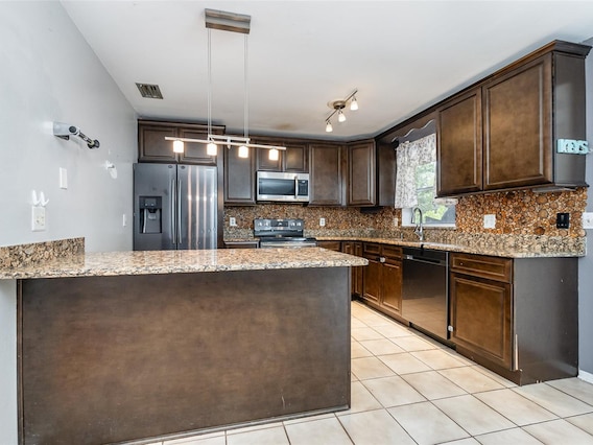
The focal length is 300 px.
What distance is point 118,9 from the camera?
181 centimetres

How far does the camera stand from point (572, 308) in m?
2.35

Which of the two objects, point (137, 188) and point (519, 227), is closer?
point (519, 227)

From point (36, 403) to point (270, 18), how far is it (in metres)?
2.50

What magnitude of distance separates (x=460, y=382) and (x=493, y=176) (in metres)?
1.68

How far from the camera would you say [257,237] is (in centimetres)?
446

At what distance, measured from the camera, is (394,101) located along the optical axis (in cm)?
333

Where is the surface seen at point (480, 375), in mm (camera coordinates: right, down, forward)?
(1397, 1164, 2358)

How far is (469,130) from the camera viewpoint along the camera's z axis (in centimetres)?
286

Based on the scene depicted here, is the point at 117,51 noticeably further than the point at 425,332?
No

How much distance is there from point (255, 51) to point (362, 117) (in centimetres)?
190

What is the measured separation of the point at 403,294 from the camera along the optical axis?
3387 mm

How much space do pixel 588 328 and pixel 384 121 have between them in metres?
2.89

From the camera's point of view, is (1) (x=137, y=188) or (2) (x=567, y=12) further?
(1) (x=137, y=188)

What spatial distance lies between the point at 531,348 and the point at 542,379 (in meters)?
0.26

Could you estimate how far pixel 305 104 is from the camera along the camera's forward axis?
336 cm

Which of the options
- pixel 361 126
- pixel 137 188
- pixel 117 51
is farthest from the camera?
pixel 361 126

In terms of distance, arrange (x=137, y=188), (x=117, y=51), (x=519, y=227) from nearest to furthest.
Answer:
(x=117, y=51), (x=519, y=227), (x=137, y=188)

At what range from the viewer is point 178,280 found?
1.58 m

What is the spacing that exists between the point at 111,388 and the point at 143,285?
54cm

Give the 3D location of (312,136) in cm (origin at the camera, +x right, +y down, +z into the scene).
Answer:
(24, -132, 464)

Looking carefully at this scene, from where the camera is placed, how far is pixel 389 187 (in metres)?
4.48

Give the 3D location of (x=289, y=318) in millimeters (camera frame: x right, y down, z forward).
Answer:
(-43, 556, 1755)
